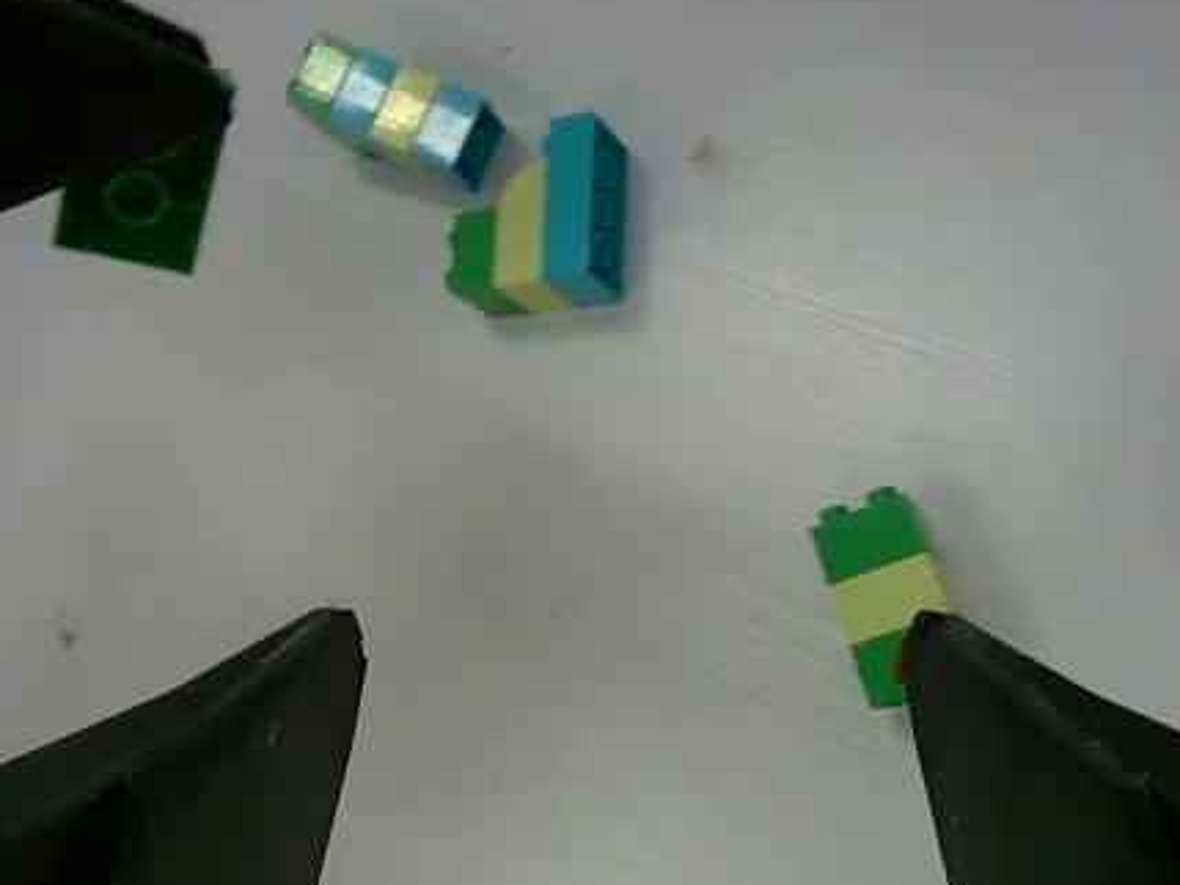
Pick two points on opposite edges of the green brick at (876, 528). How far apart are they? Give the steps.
Real span ≈ 3.1 cm
Opposite edges: (818, 549), (917, 515)
Span in the image = √((917 - 818)² + (549 - 515)²) = 105 px
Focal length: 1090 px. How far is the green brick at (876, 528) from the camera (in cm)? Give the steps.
Depth = focal length · real span / span in the image = 1090 · 3.1 / 105 = 32.2 cm
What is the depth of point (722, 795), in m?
0.358
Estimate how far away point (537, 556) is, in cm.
40.1
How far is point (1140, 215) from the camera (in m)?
0.339
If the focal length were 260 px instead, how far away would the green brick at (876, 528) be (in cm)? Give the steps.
Depth = focal length · real span / span in the image = 260 · 3.1 / 105 = 7.7 cm
